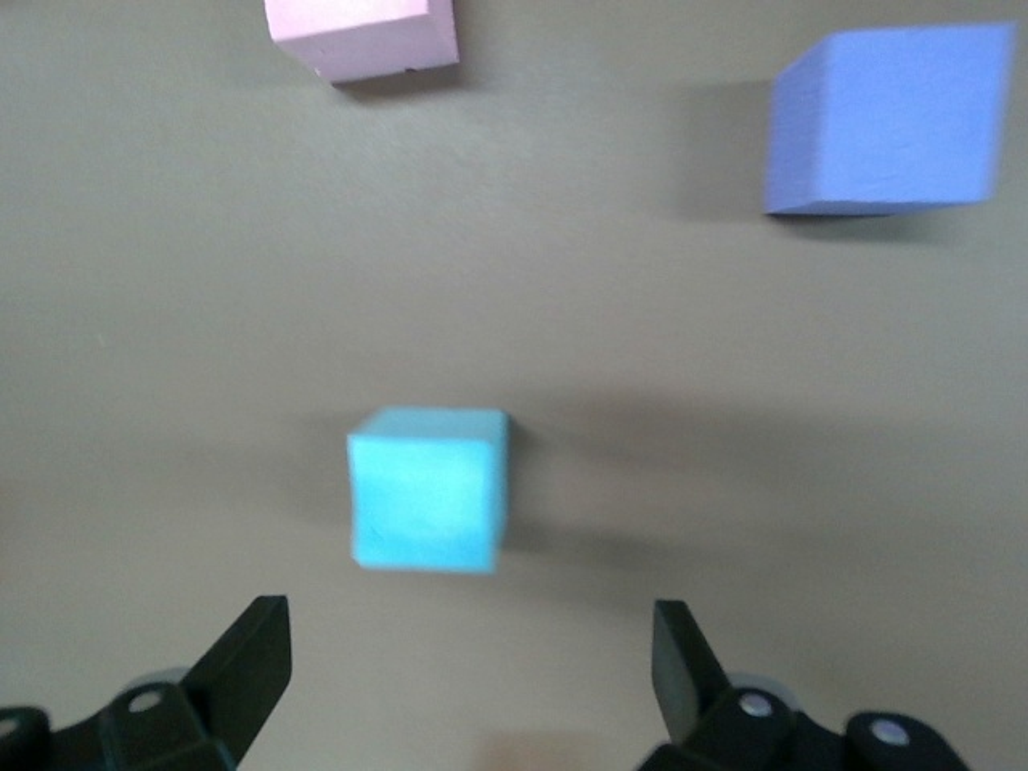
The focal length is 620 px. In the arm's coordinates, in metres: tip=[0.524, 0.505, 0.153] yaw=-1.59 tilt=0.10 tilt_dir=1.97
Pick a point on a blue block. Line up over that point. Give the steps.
Blue block: pixel (426, 465)
Spot straight below the gripper: (523, 451)
Offset right in the image ≈ -0.037 m
Offset up in the image ≈ 0.010 m (measured in the arm's xy plane; from this camera angle, the point appears below the landing spot)
Image right, in the arm's axes = (cos(yaw), sin(yaw)) = (cos(-1.59), sin(-1.59)) = (-0.019, -1.000)
Image up, in the arm's axes = (-sin(yaw), cos(yaw)) = (1.000, -0.019)
Move = offset right * image right + offset up * image up = -0.037 * (-0.019, -1.000) + 0.010 * (1.000, -0.019) = (0.011, 0.037) m
Goal = tip + move = (0.524, 0.505) + (0.011, 0.037) = (0.535, 0.542) m
Distance to move = sqrt(0.011^2 + 0.037^2) = 0.039 m
Lined up before the move (within 0.02 m)? 0.039 >= 0.02, so no
